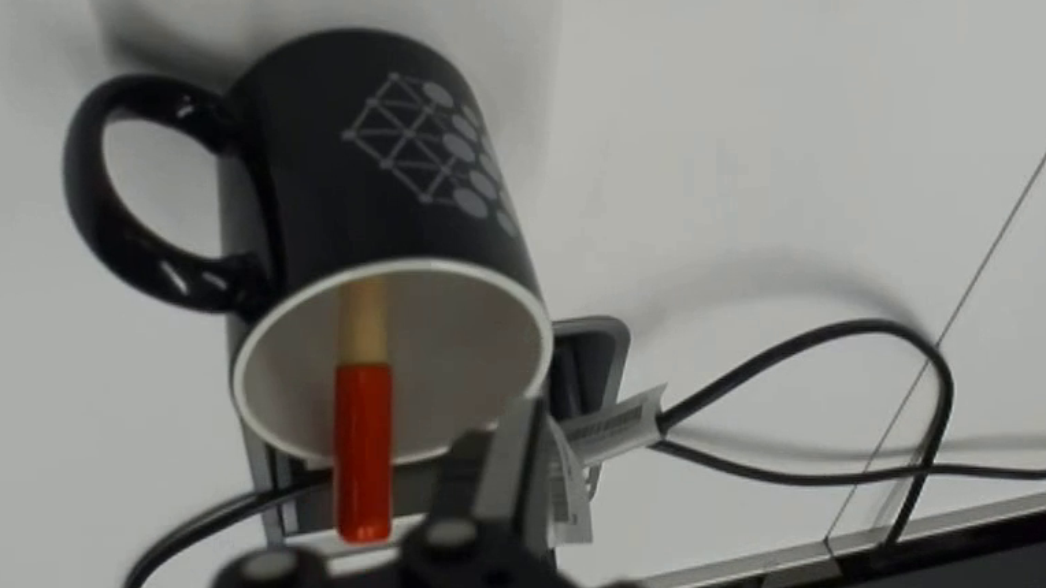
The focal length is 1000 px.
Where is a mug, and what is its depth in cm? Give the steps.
Location: (345, 134)
Edge pixels: (167, 302), (506, 189)
Size in pixels = √((506 - 167)² + (302 - 189)²) = 357 px
Actual size ≈ 9.2 cm
Distance = focal length · actual size / size in pixels = 1000 · 9.2 / 357 = 25.8 cm
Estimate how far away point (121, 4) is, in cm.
26.7
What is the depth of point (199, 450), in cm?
41.6
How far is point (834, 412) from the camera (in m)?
0.54
